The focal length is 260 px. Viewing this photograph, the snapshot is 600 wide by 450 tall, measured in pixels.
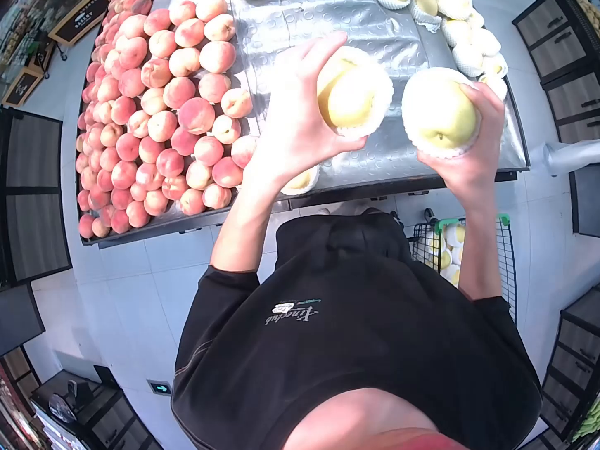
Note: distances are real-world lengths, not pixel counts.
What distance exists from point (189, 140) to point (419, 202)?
142.2 cm

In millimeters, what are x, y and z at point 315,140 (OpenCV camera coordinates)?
(14, -81, 234)

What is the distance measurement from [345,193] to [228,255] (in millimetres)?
455

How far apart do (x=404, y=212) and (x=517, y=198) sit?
3.774 ft

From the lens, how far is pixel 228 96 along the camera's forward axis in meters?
0.482

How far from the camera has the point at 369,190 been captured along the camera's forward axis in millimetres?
719

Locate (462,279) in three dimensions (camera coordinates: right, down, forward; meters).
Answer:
(0.282, 0.095, 0.371)

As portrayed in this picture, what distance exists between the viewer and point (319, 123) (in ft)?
0.709

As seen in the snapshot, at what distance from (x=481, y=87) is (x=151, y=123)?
2.126ft

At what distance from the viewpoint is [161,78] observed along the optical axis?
1.501ft

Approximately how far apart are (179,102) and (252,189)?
389mm

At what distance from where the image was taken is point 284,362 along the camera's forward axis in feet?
0.701

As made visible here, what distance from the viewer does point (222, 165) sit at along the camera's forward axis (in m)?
0.573

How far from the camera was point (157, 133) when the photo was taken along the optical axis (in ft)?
1.667

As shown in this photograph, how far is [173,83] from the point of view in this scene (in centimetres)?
45.9

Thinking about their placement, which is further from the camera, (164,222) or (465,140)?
(164,222)

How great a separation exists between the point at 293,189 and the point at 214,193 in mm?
192

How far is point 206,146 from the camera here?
528mm

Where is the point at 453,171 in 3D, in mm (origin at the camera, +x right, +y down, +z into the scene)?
(170, -61, 243)
